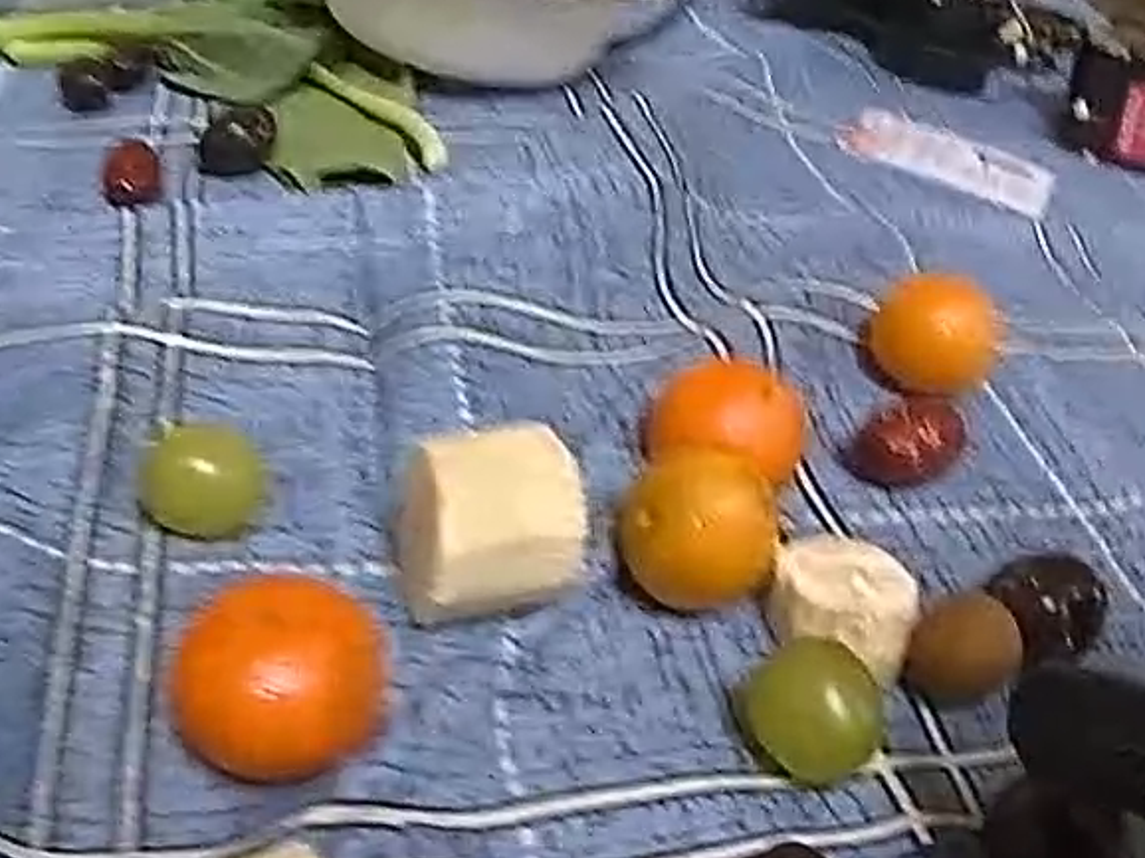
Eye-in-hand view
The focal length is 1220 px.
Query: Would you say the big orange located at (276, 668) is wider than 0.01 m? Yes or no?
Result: Yes.
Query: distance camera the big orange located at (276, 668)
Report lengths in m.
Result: 0.192 m.
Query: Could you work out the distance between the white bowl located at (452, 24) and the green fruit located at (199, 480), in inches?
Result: 9.5 in.
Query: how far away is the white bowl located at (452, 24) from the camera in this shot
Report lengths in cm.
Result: 40.8 cm.
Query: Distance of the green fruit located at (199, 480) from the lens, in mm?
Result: 243 mm.
